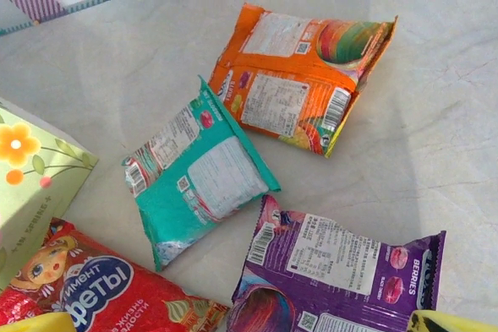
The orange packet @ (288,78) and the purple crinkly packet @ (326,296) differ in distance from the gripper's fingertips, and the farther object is the orange packet.
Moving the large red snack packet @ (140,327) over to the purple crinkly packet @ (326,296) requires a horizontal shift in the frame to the right.
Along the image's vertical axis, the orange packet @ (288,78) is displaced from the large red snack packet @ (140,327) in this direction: up.
